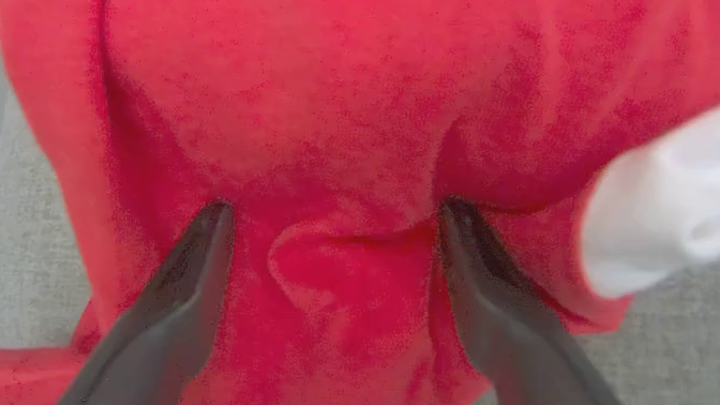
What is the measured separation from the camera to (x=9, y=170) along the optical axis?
0.519ft

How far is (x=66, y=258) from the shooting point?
0.140m

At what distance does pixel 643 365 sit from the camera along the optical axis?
3.64 inches

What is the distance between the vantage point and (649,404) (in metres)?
0.092

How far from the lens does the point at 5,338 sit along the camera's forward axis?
0.147 metres

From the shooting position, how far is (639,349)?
0.093 metres

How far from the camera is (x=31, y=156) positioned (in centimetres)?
15.5

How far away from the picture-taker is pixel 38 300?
0.143 metres
